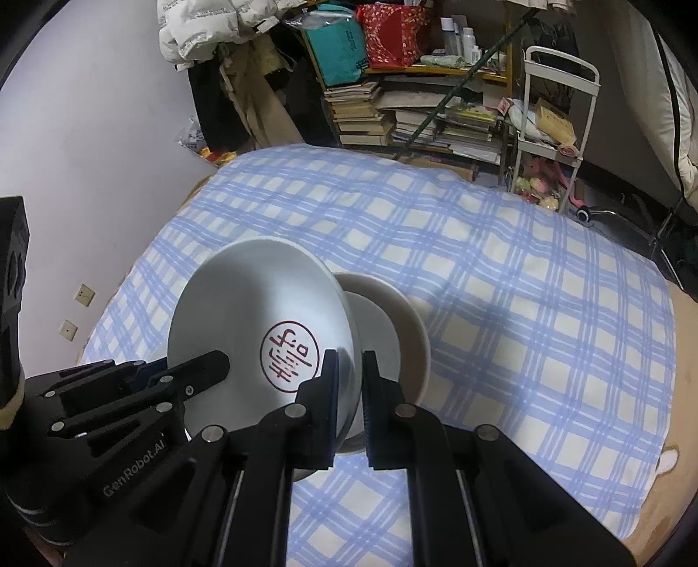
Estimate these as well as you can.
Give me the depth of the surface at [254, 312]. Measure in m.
Depth: 0.152m.
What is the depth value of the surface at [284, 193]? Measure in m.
Looks like 0.383m.
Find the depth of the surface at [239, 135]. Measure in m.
I'd estimate 0.932m.
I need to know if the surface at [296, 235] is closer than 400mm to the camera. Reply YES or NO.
YES.
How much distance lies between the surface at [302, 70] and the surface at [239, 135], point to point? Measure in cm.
Best guess: 38.5cm.
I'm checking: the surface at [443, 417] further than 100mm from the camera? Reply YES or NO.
YES.
